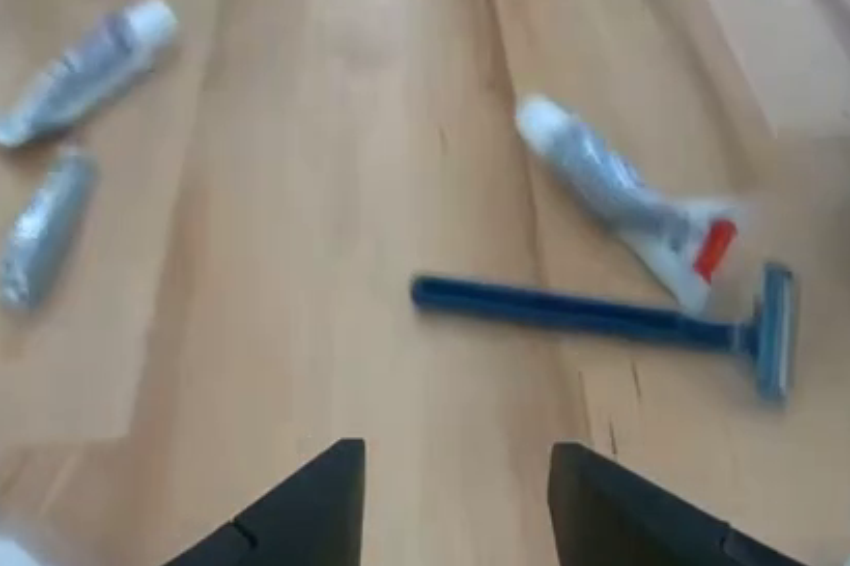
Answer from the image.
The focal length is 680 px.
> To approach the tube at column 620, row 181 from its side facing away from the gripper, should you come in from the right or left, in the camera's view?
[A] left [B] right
[B] right
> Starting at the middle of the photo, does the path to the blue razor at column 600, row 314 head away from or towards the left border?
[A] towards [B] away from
[B] away from
